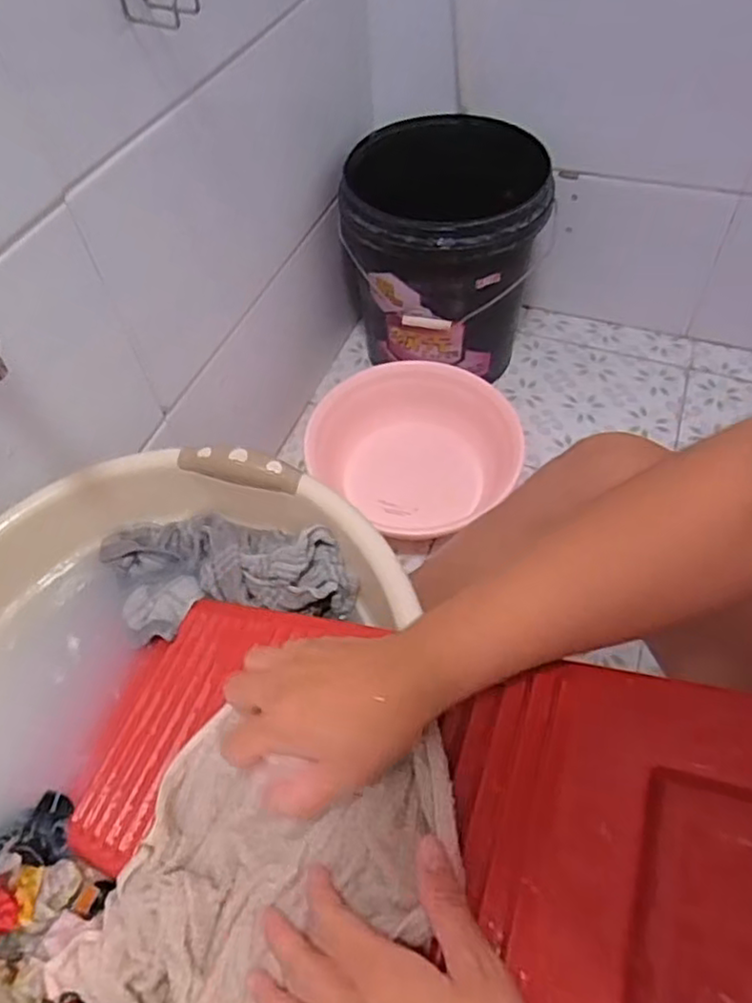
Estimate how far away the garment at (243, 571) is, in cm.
59.1
